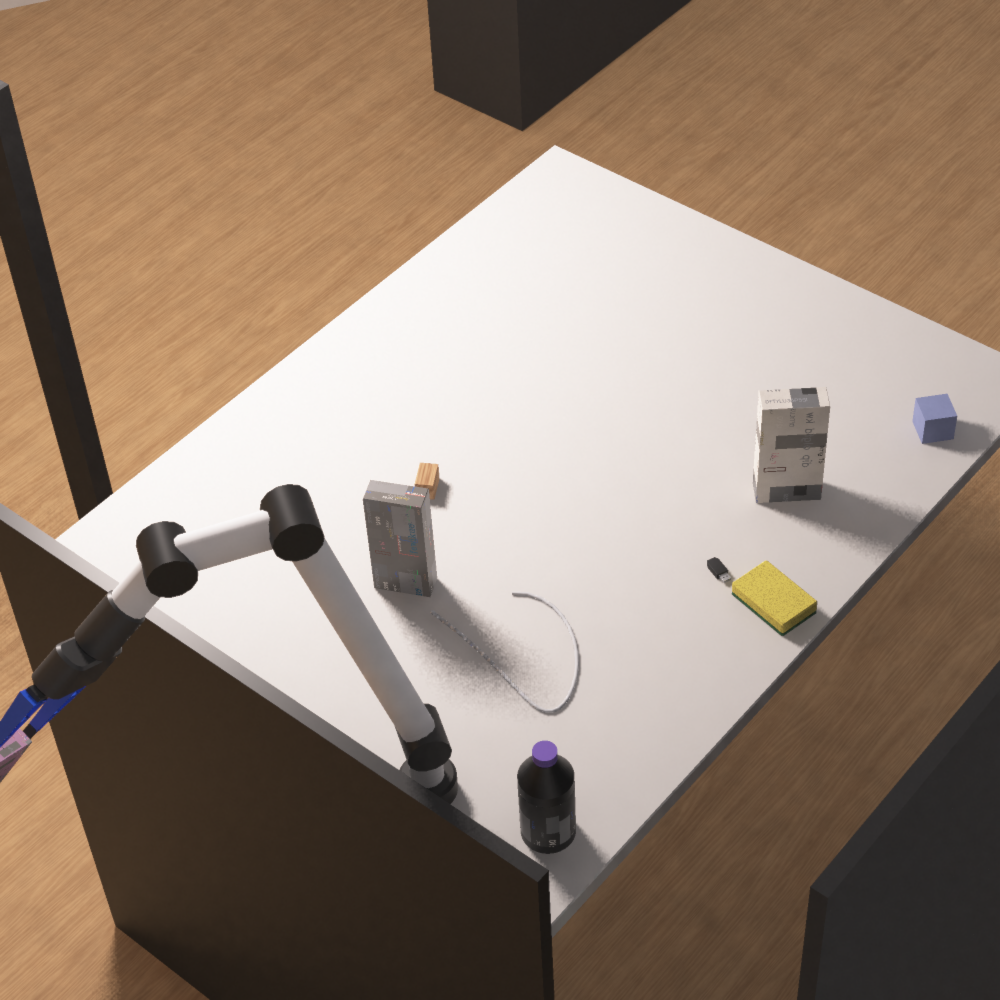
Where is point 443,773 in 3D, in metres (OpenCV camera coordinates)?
(-0.070, 0.338, 2.599)

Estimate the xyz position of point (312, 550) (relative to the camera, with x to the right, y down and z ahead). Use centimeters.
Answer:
(-19.8, 5.3, 221.7)

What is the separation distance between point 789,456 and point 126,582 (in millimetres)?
1030

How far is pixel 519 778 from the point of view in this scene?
2.496 m

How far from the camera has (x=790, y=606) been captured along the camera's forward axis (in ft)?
9.129

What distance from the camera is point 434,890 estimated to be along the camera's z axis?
8.452 ft

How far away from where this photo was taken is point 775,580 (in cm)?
281.5

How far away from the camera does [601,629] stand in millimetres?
2801

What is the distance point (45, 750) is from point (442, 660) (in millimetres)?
1324

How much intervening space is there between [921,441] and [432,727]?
913mm

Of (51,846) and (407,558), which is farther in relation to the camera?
(51,846)

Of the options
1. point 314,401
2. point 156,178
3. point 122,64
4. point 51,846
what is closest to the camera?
point 314,401

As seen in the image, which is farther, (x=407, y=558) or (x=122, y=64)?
(x=122, y=64)

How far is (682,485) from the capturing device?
2976 mm

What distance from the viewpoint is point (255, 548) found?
221.4cm

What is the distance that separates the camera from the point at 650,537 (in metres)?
2.911

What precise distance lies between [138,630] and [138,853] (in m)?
0.674
